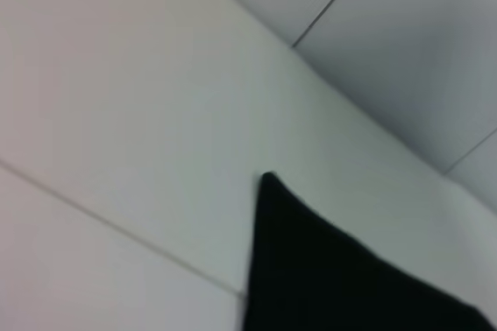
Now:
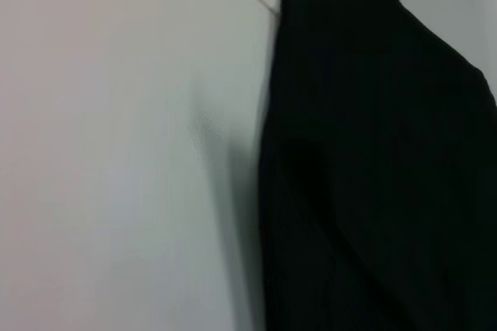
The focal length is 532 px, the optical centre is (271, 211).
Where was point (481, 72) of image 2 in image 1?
[476, 306]
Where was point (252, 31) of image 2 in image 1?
[214, 321]
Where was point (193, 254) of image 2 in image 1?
out of view
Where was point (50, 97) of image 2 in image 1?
out of view
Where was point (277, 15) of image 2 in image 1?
[243, 296]
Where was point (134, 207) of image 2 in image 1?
out of view
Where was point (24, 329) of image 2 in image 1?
out of view
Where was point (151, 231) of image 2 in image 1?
out of view
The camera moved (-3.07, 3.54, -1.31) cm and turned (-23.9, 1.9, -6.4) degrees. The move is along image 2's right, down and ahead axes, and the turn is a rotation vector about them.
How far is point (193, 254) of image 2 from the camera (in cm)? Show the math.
Match in image 1: out of view, so can't triangulate
Estimated depth ≈ 22.5 cm
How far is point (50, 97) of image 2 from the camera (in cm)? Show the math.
Match in image 1: out of view, so can't triangulate
Estimated depth ≈ 20.0 cm
